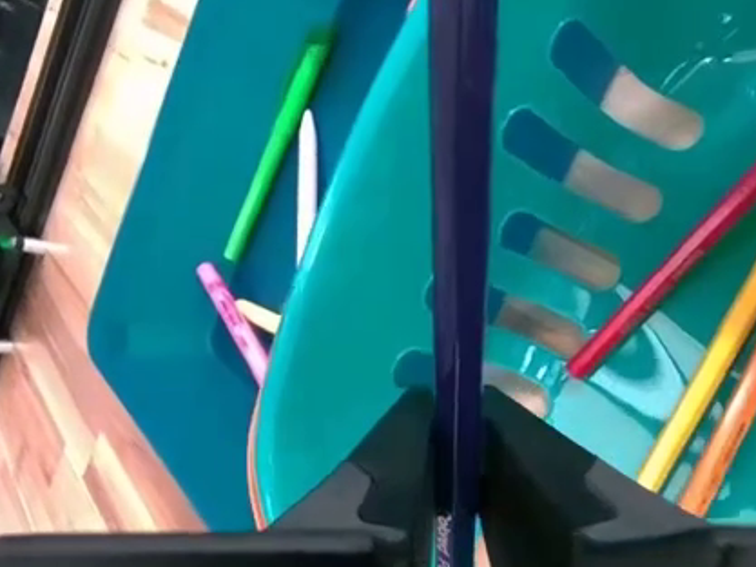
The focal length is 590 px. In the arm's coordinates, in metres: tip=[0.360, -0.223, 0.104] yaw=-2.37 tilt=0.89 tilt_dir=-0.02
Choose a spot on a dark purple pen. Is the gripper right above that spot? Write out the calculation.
Dark purple pen: pixel (461, 361)
Going straight down, the gripper lands at: (655, 425)
Error right in the picture ~ 0.017 m (measured parallel to the ground, though from here the point appears left of the landing spot)
Error up in the picture ~ 0.006 m
Picture right, in the arm's axes = (cos(yaw), sin(yaw)) = (cos(-2.37), sin(-2.37)) = (-0.717, -0.697)
Picture up, in the arm's axes = (-sin(yaw), cos(yaw)) = (0.697, -0.717)
Move = error right * picture right + error up * picture up = 0.017 * (-0.717, -0.697) + 0.006 * (0.697, -0.717) = (-0.008, -0.016) m
Target = tip + move = (0.360, -0.223) + (-0.008, -0.016) = (0.352, -0.239) m
Length of the move = sqrt((-0.008)**2 + (-0.016)**2) = 0.018 m
Lined up (within 0.02 m)? 0.018 < 0.02, so yes
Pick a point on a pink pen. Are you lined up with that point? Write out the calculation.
Pink pen: pixel (240, 328)
Going straight down, the gripper lands at: (655, 425)
Error right in the picture ~ -0.198 m
Error up in the picture ~ 0.053 m
Picture right, in the arm's axes = (cos(yaw), sin(yaw)) = (cos(-2.37), sin(-2.37)) = (-0.717, -0.697)
Picture up, in the arm's axes = (-sin(yaw), cos(yaw)) = (0.697, -0.717)
Move = error right * picture right + error up * picture up = -0.198 * (-0.717, -0.697) + 0.053 * (0.697, -0.717) = (0.179, 0.100) m
Target = tip + move = (0.360, -0.223) + (0.179, 0.100) = (0.539, -0.123) m
Length of the move = sqrt(0.179**2 + 0.100**2) = 0.205 m
Lined up (within 0.02 m)? 0.205 >= 0.02, so no
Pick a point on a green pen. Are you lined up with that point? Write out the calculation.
Green pen: pixel (296, 98)
Going straight down, the gripper lands at: (655, 425)
Error right in the picture ~ -0.161 m
Error up in the picture ~ 0.173 m
Picture right, in the arm's axes = (cos(yaw), sin(yaw)) = (cos(-2.37), sin(-2.37)) = (-0.717, -0.697)
Picture up, in the arm's axes = (-sin(yaw), cos(yaw)) = (0.697, -0.717)
Move = error right * picture right + error up * picture up = -0.161 * (-0.717, -0.697) + 0.173 * (0.697, -0.717) = (0.236, -0.012) m
Target = tip + move = (0.360, -0.223) + (0.236, -0.012) = (0.596, -0.235) m
Length of the move = sqrt(0.236**2 + (-0.012)**2) = 0.236 m
Lined up (within 0.02 m)? 0.236 >= 0.02, so no
